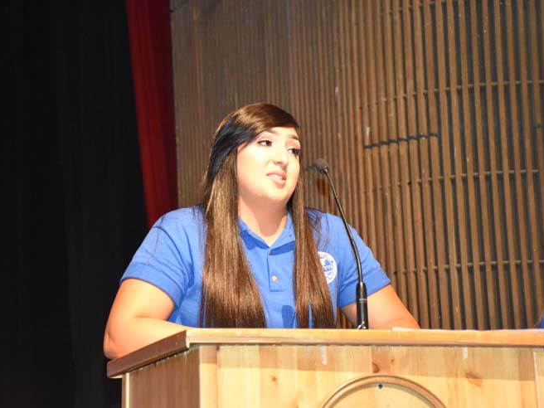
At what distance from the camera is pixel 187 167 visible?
12823 mm

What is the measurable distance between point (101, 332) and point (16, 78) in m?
1.70

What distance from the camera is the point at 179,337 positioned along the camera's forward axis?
3.61 meters

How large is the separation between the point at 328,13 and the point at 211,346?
21.6 feet

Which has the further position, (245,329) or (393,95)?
(393,95)

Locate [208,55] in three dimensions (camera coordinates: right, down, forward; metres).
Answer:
(-0.44, -1.02, 12.47)

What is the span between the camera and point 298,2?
10.7 meters

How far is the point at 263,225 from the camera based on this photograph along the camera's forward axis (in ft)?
18.2

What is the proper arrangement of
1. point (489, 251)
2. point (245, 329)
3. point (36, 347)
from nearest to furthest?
point (245, 329) → point (489, 251) → point (36, 347)

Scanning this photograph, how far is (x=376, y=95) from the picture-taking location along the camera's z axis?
370 inches

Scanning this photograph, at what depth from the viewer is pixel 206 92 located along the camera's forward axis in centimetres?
1247

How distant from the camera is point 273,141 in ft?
18.0

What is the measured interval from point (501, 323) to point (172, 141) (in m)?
4.94

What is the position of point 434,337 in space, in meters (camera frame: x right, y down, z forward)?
(0.35, 0.29, 3.87)

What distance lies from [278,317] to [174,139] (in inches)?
312

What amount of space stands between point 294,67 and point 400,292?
2.09 metres

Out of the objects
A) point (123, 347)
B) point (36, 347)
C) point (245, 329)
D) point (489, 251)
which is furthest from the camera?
point (36, 347)

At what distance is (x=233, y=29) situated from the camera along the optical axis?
12.0m

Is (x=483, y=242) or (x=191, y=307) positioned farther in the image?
(x=483, y=242)

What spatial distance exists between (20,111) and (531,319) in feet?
13.8

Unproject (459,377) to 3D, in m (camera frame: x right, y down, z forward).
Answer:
(0.41, 0.38, 3.94)

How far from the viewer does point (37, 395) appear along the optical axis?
36.2ft

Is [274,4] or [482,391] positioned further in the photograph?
[274,4]
